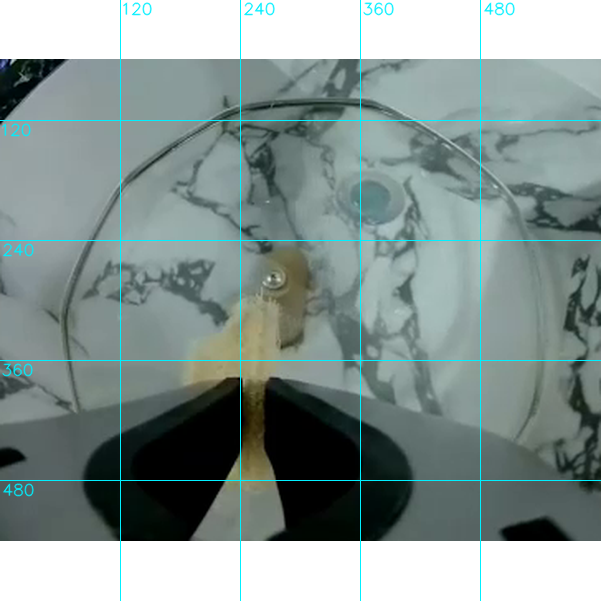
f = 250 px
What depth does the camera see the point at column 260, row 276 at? about 19.8 centimetres
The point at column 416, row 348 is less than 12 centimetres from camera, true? no
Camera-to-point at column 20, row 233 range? about 12.2 centimetres
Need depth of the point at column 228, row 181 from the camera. about 23.0 centimetres
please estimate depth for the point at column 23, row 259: about 13.4 centimetres
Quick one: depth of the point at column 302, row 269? about 19.2 centimetres
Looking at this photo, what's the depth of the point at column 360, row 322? about 18.1 centimetres
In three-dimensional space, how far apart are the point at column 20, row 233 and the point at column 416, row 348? about 32.3 centimetres
